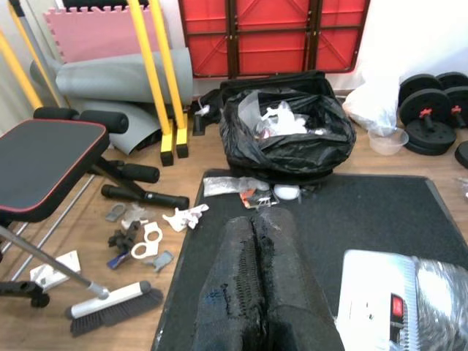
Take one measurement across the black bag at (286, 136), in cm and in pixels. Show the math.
True span ≈ 47.9 cm
Edges: (221, 136), (355, 136)
Apparent span = 355 − 221 = 134 px
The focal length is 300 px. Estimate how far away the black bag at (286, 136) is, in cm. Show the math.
Distance from the camera = focal length × true span ÷ apparent span = 300 × 47.9 ÷ 134 = 107.2 cm
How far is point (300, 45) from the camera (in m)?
1.40
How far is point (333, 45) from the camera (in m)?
1.40
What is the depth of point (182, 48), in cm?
137.3
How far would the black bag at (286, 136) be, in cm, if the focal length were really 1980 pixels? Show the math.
Distance from the camera = focal length × true span ÷ apparent span = 1980 × 47.9 ÷ 134 = 707.8 cm
